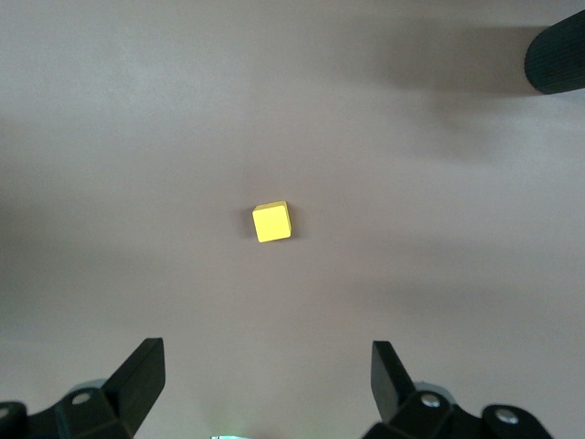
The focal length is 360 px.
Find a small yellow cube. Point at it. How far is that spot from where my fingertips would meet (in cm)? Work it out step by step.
Where the fingertips would meet: pixel (271, 349), depth ≈ 16.4 cm
Small yellow cube: pixel (271, 217), depth ≈ 52.4 cm
Forward = object depth − fingertip depth = 52.4 − 16.4 = 36.0 cm
Right of the fingertips ≈ -2.4 cm
Down from the fingertips ≈ -6.5 cm
Distance = √(forward² + right² + down²) = √(36.0² + (-2.4)² + (-6.5)²) = 36.7 cm
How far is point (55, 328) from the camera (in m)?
0.629
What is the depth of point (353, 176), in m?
0.561
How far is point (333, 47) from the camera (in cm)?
52.0
